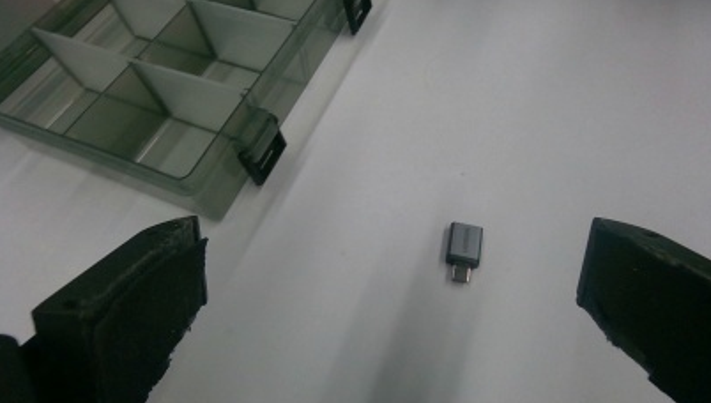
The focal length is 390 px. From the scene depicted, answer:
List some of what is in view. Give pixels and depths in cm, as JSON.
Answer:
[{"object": "adapter", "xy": [464, 250], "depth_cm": 17.0}]

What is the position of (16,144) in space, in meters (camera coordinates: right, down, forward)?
(-0.188, -0.032, 0.213)

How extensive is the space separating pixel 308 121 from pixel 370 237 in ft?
0.25

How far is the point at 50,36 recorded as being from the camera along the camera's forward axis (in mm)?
192

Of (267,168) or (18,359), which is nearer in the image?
(18,359)

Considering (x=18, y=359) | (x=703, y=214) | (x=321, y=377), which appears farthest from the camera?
(x=703, y=214)

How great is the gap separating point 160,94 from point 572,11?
25.7 cm

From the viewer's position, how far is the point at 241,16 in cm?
19.8

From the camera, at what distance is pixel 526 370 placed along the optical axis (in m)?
0.15

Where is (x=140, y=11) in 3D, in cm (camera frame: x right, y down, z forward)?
(-12.6, -11.2, 22.5)

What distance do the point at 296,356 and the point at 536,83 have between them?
19.6 centimetres

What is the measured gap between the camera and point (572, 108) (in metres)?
0.21

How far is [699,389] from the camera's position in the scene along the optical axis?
63 mm

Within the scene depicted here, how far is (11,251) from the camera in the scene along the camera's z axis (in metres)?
0.18

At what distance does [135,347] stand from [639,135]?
24.4 cm

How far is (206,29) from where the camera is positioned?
21.6 centimetres

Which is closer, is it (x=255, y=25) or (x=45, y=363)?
(x=45, y=363)

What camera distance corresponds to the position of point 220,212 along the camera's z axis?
18.4 centimetres
